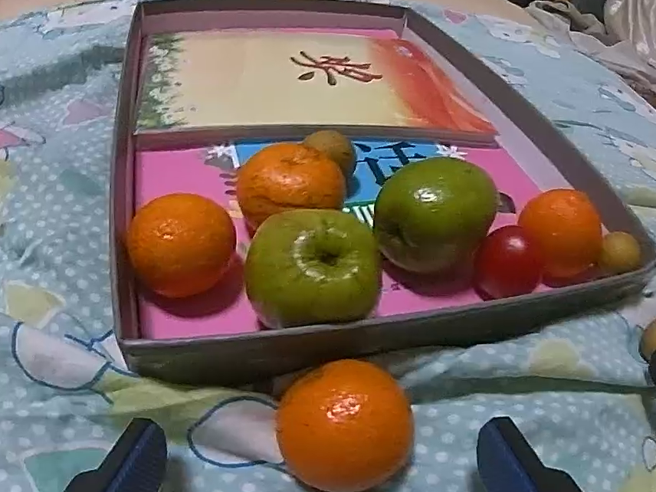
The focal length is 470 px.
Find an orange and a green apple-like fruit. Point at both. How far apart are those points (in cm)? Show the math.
Orange: pixel (344, 418), depth ≈ 11.8 cm
Green apple-like fruit: pixel (310, 263), depth ≈ 12.4 cm
Difference in the image plane ≈ 4.1 cm
Depth difference = 12.4 - 11.8 = 0.6 cm
Total distance = sqrt(difference in the image plane^2 + depth difference^2) = sqrt(4.1^2 + 0.6^2) = 4.1 cm
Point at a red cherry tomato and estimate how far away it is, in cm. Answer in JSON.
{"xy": [506, 260], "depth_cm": 16.8}
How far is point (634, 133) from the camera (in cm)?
34.4
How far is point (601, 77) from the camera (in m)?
0.436
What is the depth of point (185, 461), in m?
0.126
